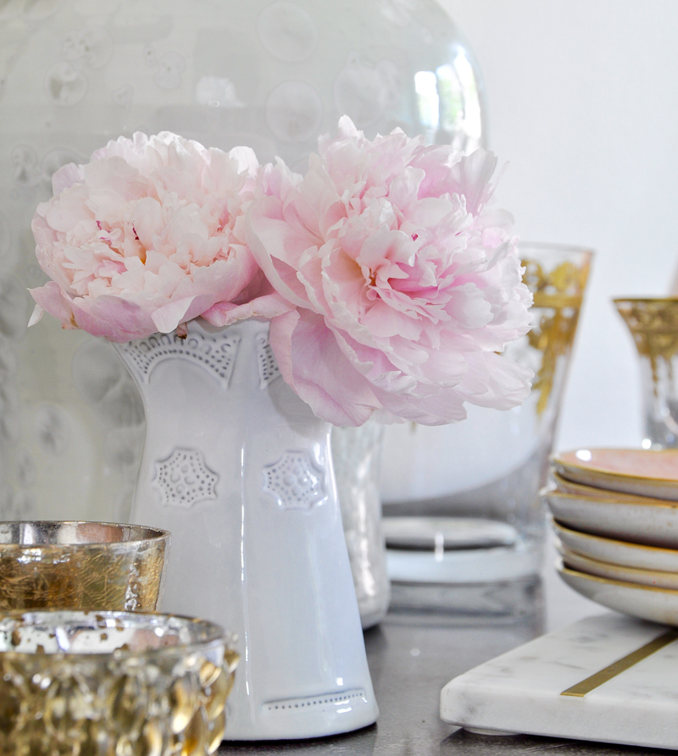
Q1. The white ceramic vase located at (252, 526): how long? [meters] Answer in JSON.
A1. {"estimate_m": 0.189}

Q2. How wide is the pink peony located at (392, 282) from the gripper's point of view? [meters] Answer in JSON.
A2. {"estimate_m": 0.132}

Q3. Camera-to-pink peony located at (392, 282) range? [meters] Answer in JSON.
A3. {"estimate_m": 0.607}

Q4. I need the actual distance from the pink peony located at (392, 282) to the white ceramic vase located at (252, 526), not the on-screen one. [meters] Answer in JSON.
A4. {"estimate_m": 0.129}

